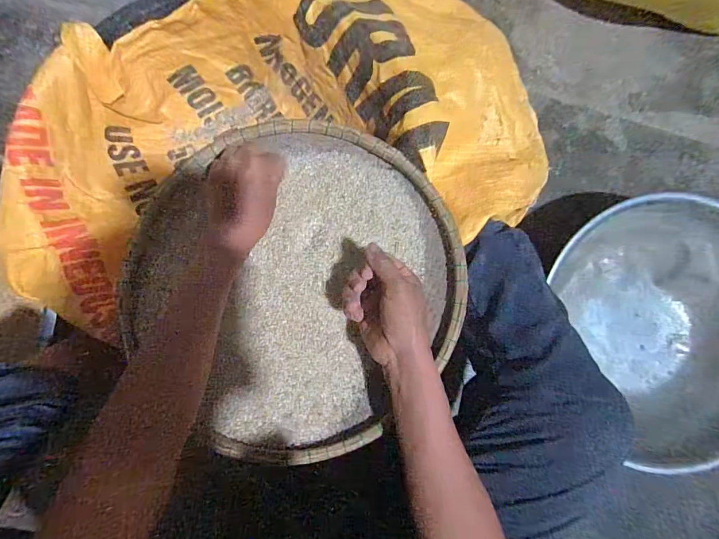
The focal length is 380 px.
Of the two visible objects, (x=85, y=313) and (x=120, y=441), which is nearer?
(x=120, y=441)

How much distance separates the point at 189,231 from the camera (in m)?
0.471

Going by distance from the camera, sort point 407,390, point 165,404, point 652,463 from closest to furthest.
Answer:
point 407,390
point 165,404
point 652,463

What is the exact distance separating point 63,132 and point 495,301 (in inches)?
22.64

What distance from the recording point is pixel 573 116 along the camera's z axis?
2.245 feet

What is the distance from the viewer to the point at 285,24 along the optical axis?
505 millimetres

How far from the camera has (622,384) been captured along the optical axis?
2.107 ft

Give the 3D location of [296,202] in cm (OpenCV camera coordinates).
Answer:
(-7.8, -8.2, 47.3)

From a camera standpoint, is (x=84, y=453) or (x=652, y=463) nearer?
(x=84, y=453)

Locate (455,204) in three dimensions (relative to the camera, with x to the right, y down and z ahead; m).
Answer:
(0.121, -0.082, 0.490)

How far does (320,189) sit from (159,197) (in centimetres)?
19.8

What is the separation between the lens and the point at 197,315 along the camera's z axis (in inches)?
17.46

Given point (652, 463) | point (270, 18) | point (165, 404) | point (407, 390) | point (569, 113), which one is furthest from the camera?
point (569, 113)

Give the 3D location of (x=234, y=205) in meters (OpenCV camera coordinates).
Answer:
(-0.130, -0.066, 0.399)

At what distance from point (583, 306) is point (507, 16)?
0.528 meters

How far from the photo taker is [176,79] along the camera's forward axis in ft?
1.879

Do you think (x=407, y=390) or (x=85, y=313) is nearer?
(x=407, y=390)

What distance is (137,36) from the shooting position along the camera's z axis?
1.626 feet

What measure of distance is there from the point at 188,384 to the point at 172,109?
0.423 m

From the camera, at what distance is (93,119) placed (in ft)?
1.698

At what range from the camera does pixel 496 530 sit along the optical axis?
344 millimetres

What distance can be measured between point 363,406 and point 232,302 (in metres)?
0.195

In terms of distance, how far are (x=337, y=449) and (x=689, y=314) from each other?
0.635 meters
